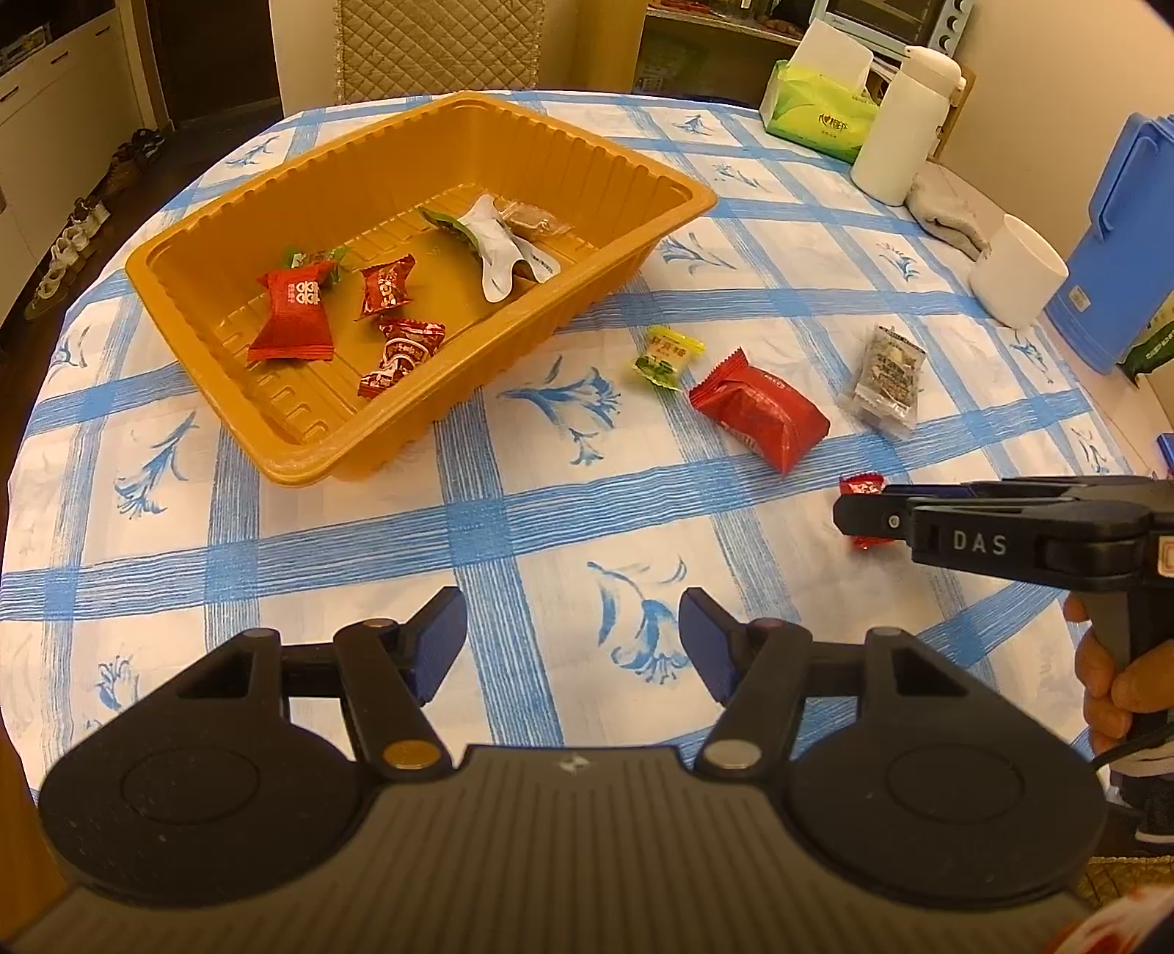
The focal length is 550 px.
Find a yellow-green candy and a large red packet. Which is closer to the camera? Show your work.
Yellow-green candy: pixel (664, 358), depth ≈ 27.5 cm
Large red packet: pixel (759, 408), depth ≈ 24.6 cm
Depths: 24.6 < 27.5
Closer: large red packet
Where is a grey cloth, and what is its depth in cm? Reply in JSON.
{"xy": [946, 209], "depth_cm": 43.6}
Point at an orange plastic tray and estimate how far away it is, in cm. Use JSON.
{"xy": [219, 243], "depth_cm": 24.9}
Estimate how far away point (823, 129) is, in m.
0.483
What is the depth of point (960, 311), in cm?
37.6
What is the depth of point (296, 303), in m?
0.252
